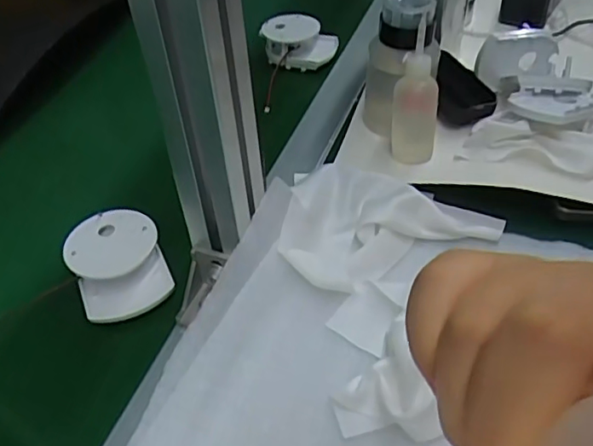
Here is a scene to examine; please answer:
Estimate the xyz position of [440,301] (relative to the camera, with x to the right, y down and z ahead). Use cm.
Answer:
(3.8, 2.1, 14.6)

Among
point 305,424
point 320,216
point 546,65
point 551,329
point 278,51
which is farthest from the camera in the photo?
point 278,51

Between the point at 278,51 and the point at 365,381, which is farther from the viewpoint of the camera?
the point at 278,51

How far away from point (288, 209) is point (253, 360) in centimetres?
11.0

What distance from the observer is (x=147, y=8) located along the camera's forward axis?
0.892 ft

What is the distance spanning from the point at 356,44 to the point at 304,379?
32.4 centimetres

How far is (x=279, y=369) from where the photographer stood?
334 mm

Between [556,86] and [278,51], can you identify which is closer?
[556,86]

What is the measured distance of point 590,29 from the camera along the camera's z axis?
65.9cm

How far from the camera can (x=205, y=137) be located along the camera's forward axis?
1.046 feet

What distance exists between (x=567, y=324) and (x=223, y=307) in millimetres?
255

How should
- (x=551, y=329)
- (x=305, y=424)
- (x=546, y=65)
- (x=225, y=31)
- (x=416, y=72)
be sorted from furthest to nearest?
(x=546, y=65), (x=416, y=72), (x=305, y=424), (x=225, y=31), (x=551, y=329)

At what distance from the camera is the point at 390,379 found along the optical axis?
0.319m

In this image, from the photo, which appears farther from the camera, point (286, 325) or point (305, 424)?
point (286, 325)

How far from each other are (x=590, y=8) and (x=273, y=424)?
65.2 cm

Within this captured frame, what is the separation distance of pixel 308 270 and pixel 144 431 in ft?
0.462

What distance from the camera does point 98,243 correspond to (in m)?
0.402

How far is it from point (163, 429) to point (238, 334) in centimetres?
6.8

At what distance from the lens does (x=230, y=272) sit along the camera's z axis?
0.352m

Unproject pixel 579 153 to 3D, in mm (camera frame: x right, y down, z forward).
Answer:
(226, -55, 448)

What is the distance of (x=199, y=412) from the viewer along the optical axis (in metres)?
0.312

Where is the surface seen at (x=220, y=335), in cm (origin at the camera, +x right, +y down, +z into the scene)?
(-4.6, 6.7, 33.5)

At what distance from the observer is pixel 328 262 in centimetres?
38.3
